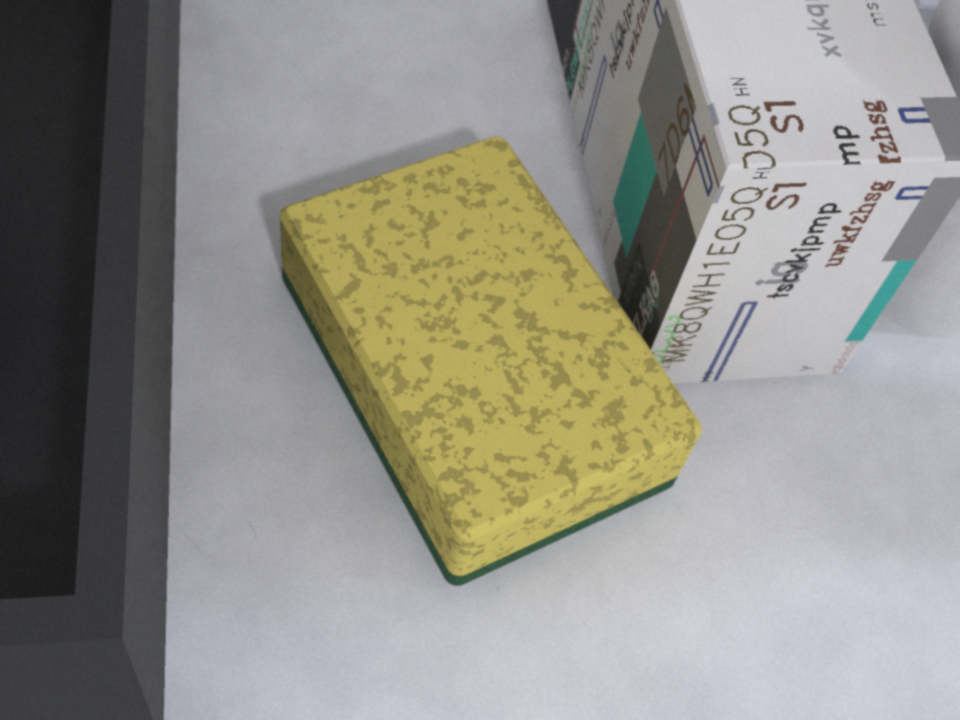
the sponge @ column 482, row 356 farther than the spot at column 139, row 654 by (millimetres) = 68
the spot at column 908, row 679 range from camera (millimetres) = 328
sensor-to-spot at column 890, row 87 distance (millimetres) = 303
